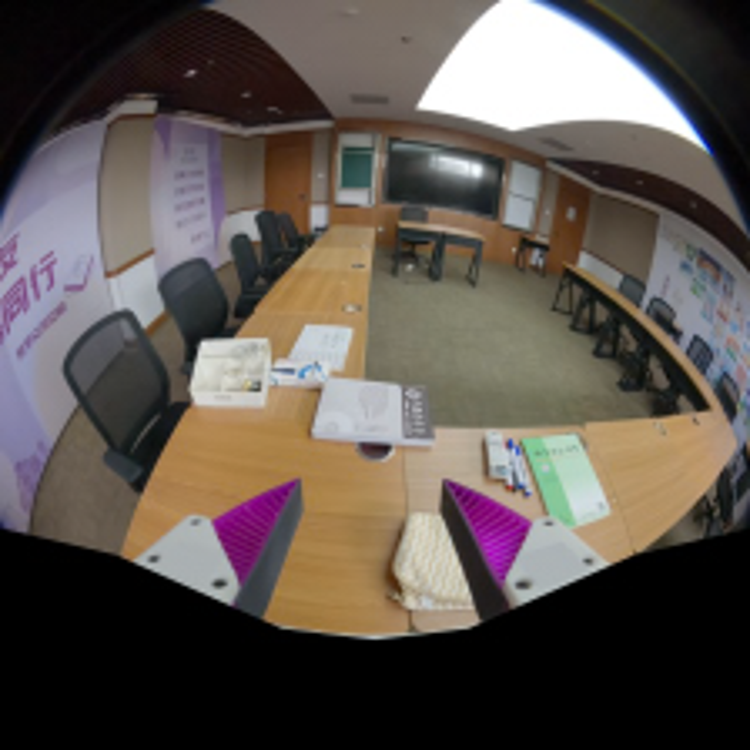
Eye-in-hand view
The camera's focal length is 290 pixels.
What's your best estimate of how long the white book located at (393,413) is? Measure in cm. approx. 27.6 centimetres
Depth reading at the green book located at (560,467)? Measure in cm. approx. 61.5 centimetres
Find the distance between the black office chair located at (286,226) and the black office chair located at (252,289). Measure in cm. approx. 142.0 centimetres
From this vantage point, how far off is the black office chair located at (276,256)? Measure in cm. approx. 235.8 centimetres
